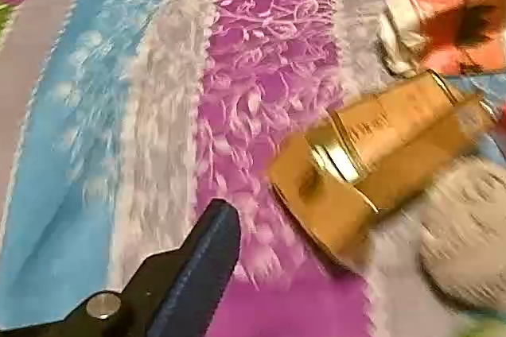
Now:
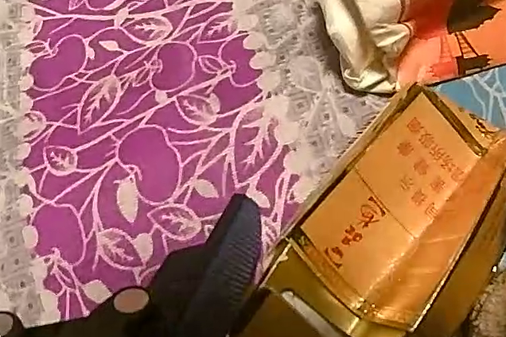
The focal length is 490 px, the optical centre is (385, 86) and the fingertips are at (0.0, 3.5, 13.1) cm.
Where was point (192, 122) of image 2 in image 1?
[298, 74]
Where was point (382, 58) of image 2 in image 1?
[411, 56]
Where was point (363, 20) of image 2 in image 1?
[398, 31]
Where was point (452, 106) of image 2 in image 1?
[443, 82]
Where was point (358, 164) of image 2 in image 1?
[379, 97]
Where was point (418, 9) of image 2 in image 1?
[432, 29]
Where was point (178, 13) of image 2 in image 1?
[301, 23]
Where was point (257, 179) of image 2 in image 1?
[327, 105]
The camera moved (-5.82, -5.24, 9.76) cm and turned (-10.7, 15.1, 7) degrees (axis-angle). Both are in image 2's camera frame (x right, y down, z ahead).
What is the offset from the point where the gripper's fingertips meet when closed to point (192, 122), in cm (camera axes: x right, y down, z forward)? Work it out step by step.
Same point in image 1: (298, 74)
Lens distortion: significant, but it mostly cancels in the depth
Corrected for the turn = (298, 74) rotated by (10.7, -15.1, -7) degrees = (144, -4)
Shift in y = -4 − 122 = -126 px
Pixels from centre = -4 − 86 = -90 px
Depth = (focal length × move down − pixels from centre × move ahead) / shift = (490 × (-5.24) − (-90) × 9.76) / (-126) = (-2567.6 − (-878.4)) / (-126) = -1689.2 / (-126) = 13.4 cm
Right of the camera ≈ -5.6 cm
Down from the camera ≈ 1.1 cm
From the fingertips = (right, down, depth) − fingertips = (-5.6, 1.1, 13.4) − (0.0, 3.5, 13.1) = (-5.6, -2.4, 0.3) cm
Between the fingers? no
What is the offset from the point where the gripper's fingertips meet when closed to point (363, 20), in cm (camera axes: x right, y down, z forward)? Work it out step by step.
Same point in image 1: (398, 31)
Lens distortion: small
Corrected for the turn = (398, 31) rotated by (10.7, -15.1, -7) degrees = (251, -61)
Shift in x = 251 − 363 = -112 px
Pixels from centre = 251 − 385 = -134 px
Depth = (focal length × move right − pixels from centre × move ahead) / shift = (490 × (-5.82) − (-134) × 9.76) / (-112) = (-2851.8 − (-1307.84)) / (-112) = -1543.96 / (-112) = 13.8 cm
Right of the camera = (x − centre x) × depth / focal length = (363 − 385) × 13.8 / 490 = -0.6 cm
Down from the camera = (y − centre y) × depth / focal length = (20 − 86) × 13.8 / 490 = -1.9 cm
From the fingertips = (right, down, depth) − fingertips = (-0.6, -1.9, 13.8) − (0.0, 3.5, 13.1) = (-0.6, -5.4, 0.7) cm
Between the fingers? no
